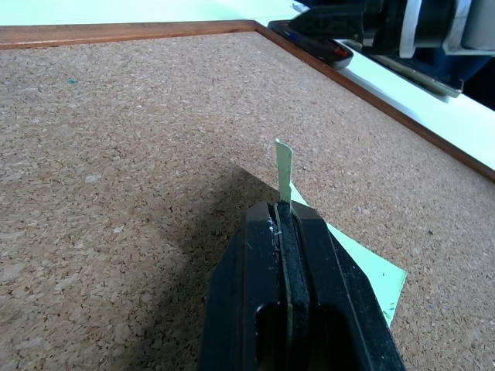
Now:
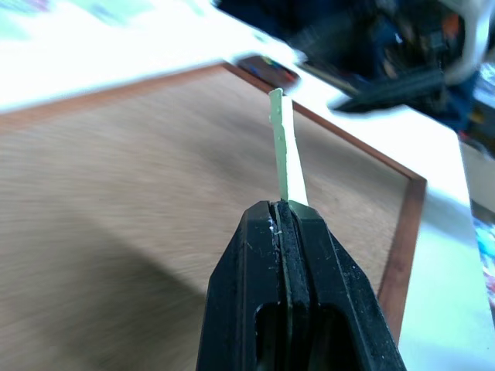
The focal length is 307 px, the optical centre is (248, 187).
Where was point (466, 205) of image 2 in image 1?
out of view
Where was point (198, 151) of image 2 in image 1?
[205, 131]
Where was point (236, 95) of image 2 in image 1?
[269, 63]
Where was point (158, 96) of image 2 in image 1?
[157, 50]
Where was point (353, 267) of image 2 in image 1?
on the gripper
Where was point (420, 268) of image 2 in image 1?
out of view
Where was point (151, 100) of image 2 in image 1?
[146, 54]
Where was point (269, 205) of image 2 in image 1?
on the gripper
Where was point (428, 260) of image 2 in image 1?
out of view
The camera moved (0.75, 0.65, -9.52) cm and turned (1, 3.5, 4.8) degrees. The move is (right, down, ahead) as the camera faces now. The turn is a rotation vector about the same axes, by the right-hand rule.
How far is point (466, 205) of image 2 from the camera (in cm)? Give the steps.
In image 1: out of view, so can't triangulate
Depth by eye ≈ 35.5 cm
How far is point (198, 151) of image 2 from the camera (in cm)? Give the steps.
In image 1: (205, 131)
Lens distortion: small
With the camera's turn undone = (205, 131) rotated by (-1, -3.5, -4.8) degrees = (181, 141)
Parallax in x = 181 − 198 = -17 px
Pixels from centre = 181 − 248 = -67 px
Depth = (focal length × move right − pixels from centre × move ahead) ÷ parallax = (307 × 0.75 − (-67) × (-9.52)) ÷ (-17) = (230.25 − 637.84) ÷ (-17) = -407.59 ÷ (-17) = 24.0 cm
